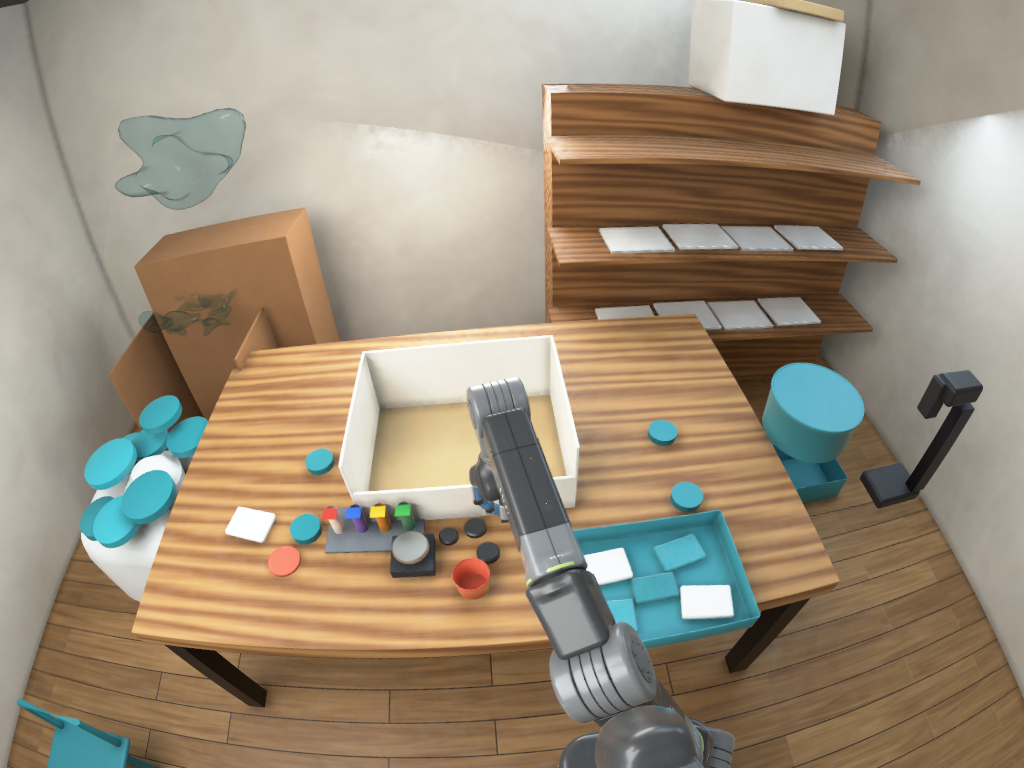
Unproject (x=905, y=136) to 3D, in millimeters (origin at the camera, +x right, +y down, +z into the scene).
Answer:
(1939, -1220, 1898)

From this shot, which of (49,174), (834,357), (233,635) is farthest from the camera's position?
(834,357)

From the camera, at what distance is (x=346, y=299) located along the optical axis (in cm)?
280.5

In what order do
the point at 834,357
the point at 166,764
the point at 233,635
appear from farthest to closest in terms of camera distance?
the point at 834,357 → the point at 166,764 → the point at 233,635

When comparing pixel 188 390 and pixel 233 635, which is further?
pixel 188 390

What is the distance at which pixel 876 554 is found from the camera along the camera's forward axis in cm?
189.8

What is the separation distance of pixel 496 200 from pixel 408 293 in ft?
2.327

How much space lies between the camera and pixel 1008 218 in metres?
1.388

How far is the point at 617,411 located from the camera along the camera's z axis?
5.461ft

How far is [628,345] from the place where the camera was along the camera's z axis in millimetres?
1929

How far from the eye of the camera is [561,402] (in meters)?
1.450

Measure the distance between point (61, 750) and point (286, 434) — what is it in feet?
4.970

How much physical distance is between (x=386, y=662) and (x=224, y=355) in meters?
1.603

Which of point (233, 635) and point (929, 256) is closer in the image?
point (233, 635)

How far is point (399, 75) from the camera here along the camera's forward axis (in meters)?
2.068

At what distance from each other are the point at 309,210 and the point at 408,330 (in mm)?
892

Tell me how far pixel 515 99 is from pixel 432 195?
62.3 cm

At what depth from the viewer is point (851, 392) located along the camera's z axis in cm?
145.9

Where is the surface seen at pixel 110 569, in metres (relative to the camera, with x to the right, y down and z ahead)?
(-1.544, 0.713, 1.536)

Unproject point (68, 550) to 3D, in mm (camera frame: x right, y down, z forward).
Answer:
(-2306, 866, 1973)

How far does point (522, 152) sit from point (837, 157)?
146.0 cm

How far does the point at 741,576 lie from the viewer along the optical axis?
3.756 ft

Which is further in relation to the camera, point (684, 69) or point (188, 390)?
point (188, 390)
